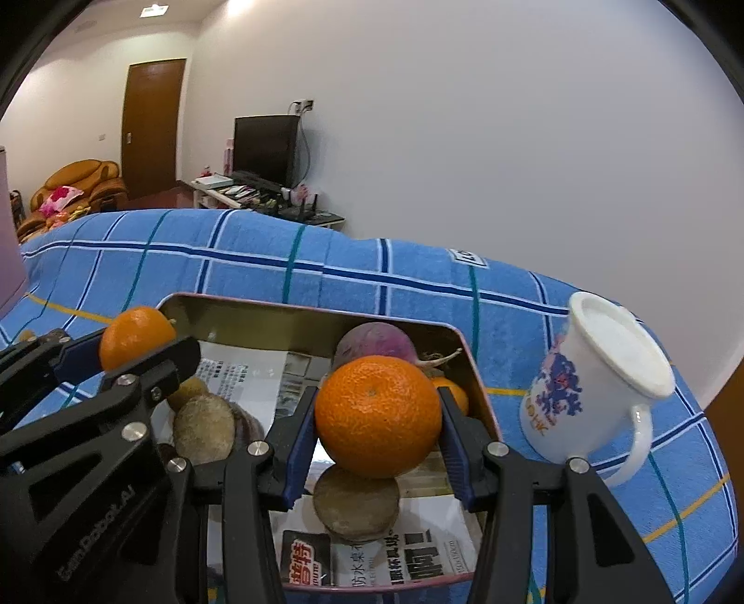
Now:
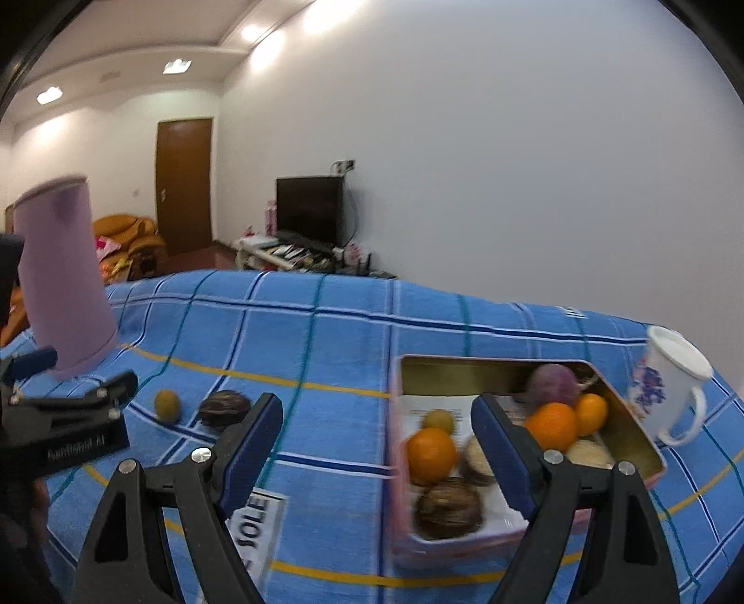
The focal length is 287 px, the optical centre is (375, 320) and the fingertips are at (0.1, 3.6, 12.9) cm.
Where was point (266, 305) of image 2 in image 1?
[115, 244]
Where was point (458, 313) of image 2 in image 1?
[287, 247]
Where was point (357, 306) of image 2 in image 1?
[184, 240]
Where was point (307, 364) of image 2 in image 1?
[129, 303]
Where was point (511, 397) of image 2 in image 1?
[330, 360]
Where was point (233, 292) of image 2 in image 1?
[98, 233]
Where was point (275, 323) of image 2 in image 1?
[117, 262]
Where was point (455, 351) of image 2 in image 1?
[270, 293]
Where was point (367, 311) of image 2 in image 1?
[190, 245]
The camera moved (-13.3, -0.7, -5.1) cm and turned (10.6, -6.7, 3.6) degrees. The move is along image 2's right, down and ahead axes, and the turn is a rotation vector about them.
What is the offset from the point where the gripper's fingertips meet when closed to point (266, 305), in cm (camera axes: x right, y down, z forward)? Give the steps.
Match in image 1: (115, 244)
Lens distortion: too large to triangulate
Estimated depth ≈ 28.6 cm
Right of the camera ≈ -11.5 cm
Down from the camera ≈ -1.5 cm
Offset = (right, down, depth) - fingertips = (-11.5, -1.5, 28.6) - (0.1, 3.6, 12.9) = (-11.6, -5.1, 15.7) cm
If I closed now, would that point be between the fingertips? no
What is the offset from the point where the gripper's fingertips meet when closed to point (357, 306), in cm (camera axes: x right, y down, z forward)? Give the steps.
Match in image 1: (184, 240)
Lens distortion: too large to triangulate
Estimated depth ≈ 28.9 cm
Right of the camera = (x - centre x) * depth / focal length = (357 - 375) * 28.9 / 287 = -1.8 cm
Down from the camera = (y - centre y) * depth / focal length = (306 - 320) * 28.9 / 287 = -1.4 cm
Offset = (right, down, depth) - fingertips = (-1.8, -1.4, 28.9) - (0.1, 3.6, 12.9) = (-1.9, -5.0, 16.0) cm
If I closed now, would that point be between the fingertips? no
